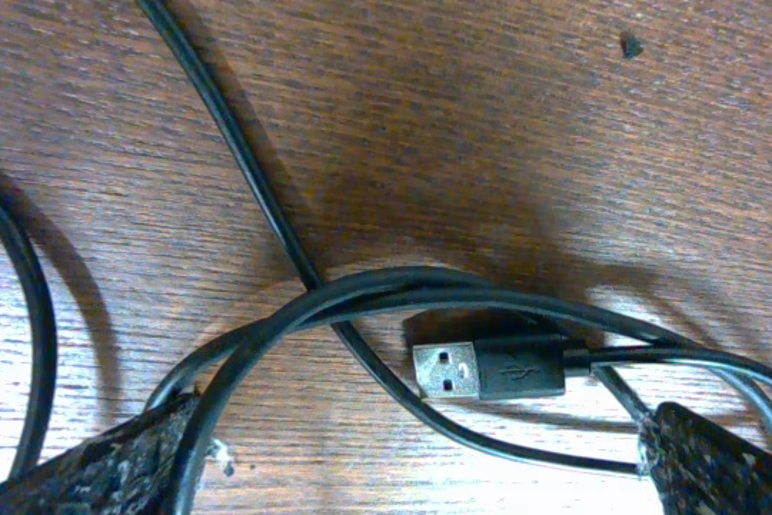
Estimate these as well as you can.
vertical TCP jog to the black USB plug at (491, 369) in wrist frame	1 cm up
the black USB plug at (491, 369) range from camera	9 cm
